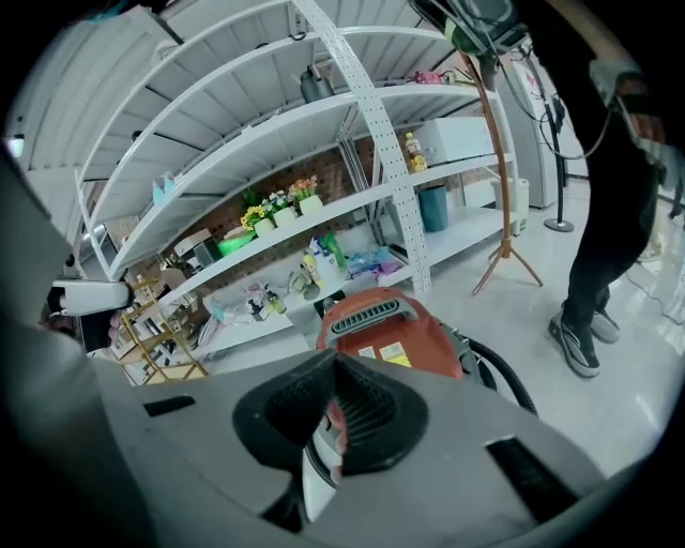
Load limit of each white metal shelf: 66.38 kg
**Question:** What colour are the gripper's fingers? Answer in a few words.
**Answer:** They are black

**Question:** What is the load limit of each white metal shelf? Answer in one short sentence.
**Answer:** Each white metal shelf has a load limit of 66.38 kg.

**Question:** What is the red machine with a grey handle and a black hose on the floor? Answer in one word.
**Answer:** Vacuum

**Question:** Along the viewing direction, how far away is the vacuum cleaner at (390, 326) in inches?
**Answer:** 9in

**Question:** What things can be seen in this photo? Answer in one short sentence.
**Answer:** There are white metal shelves, potted flowers, bottles, a red vacuum cleaner, a wooden stand and a person's legs and shoes.

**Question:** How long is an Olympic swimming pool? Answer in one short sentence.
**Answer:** An Olympic swimming pool is 50 metres long.

